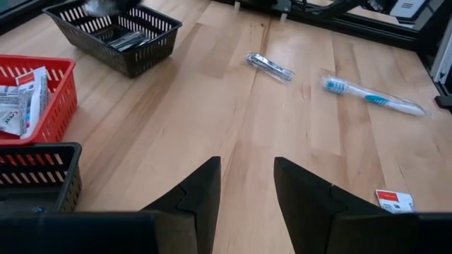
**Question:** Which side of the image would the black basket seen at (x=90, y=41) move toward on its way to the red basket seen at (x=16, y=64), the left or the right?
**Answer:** left

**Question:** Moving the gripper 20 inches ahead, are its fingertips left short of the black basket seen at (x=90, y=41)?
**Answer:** nope

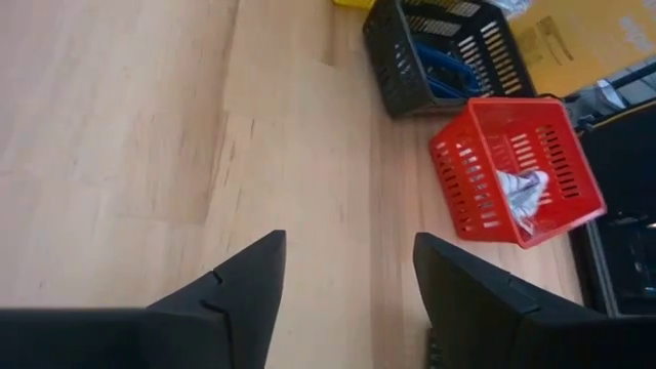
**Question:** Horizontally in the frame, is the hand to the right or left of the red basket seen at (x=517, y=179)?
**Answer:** left

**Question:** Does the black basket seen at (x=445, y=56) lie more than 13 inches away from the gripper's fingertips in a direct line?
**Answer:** nope

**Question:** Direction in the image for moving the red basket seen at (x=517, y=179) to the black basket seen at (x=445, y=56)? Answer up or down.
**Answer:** up

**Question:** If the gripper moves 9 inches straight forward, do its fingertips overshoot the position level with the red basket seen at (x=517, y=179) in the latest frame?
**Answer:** yep

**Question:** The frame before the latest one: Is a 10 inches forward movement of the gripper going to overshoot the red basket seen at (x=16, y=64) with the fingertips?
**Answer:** yep

